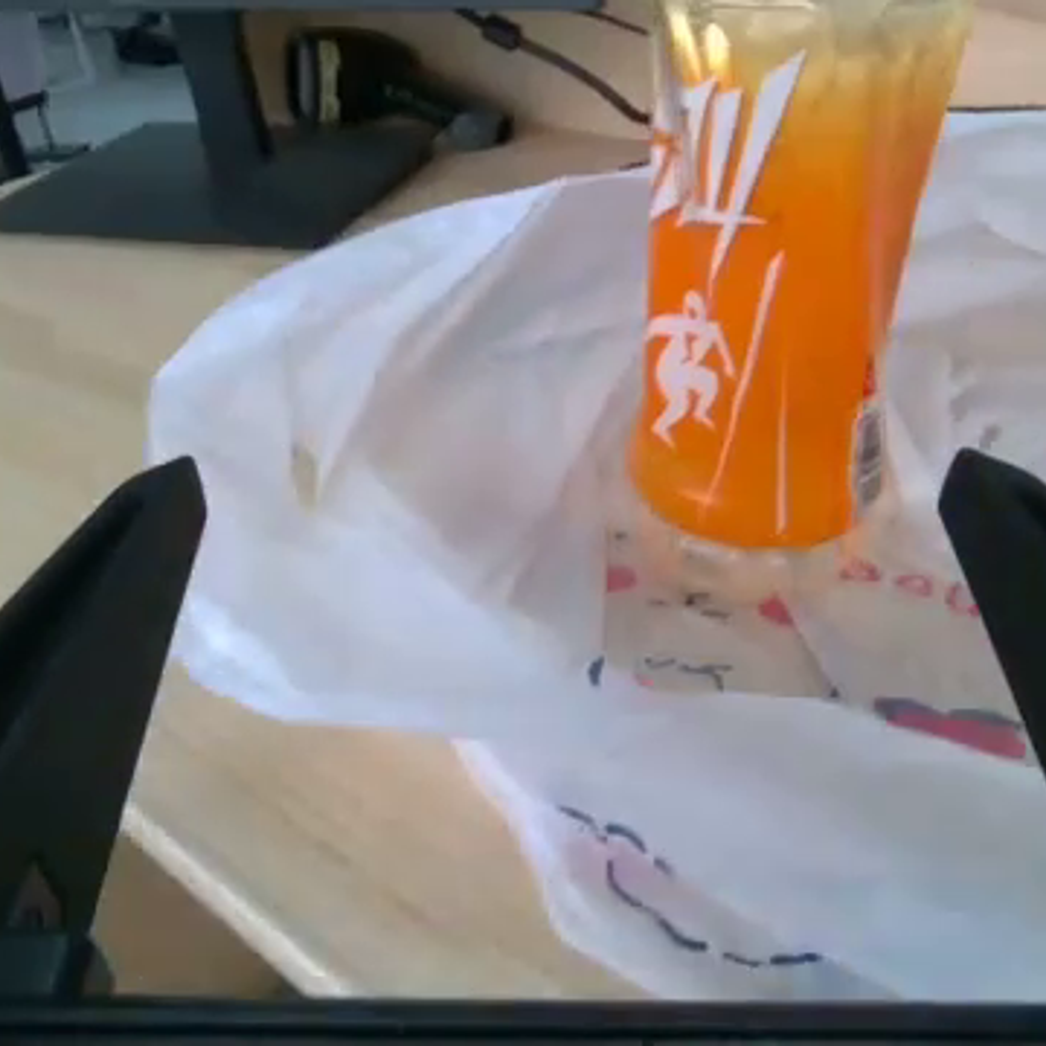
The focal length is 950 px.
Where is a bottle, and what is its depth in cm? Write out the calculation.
Pixel: (791, 277)
Edges: (649, 265), (899, 278)
Size in pixels = sqrt((899 - 649)^2 + (278 - 265)^2) = 250 px
Real size: about 5.8 cm
Depth = focal length * real size / size in pixels = 950 * 5.8 / 250 = 22.0 cm
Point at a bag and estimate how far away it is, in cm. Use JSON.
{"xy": [428, 463], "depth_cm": 25.5}
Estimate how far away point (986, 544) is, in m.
0.107
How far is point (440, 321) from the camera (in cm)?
25.7
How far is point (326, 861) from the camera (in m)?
0.201
